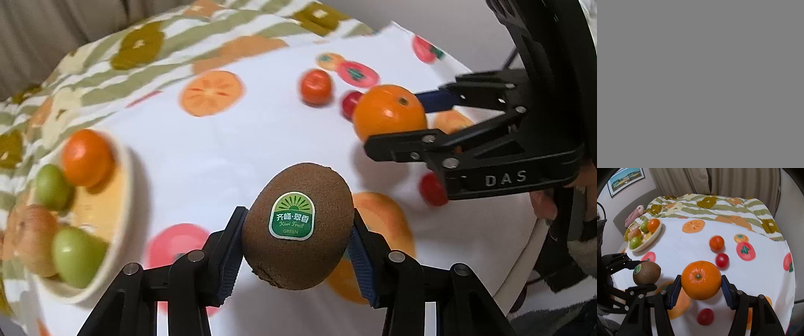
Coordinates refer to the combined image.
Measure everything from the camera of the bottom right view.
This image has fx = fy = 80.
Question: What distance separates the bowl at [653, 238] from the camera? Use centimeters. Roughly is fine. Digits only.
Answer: 25

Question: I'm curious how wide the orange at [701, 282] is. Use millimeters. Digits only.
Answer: 53

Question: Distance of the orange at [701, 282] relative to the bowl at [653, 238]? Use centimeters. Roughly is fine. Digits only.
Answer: 25

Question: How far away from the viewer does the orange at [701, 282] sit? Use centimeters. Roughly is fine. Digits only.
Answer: 9

